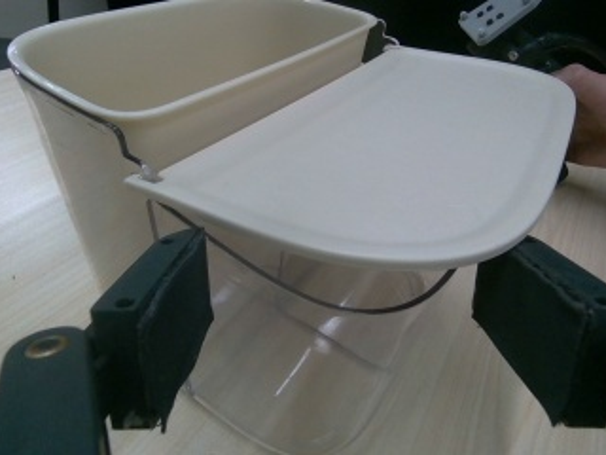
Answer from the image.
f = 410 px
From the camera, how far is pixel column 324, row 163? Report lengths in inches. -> 4.2
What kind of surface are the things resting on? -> They are on a light surface with a wood-grain look.
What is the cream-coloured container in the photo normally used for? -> Holding or storing things
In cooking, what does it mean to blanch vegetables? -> Boil briefly, then cool in ice water
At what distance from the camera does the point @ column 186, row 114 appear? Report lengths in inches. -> 4.4
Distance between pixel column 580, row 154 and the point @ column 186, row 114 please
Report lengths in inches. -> 13.7
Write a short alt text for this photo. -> A robot gripper's dark jaws in front of a cream and clear plastic container with a flat lid.
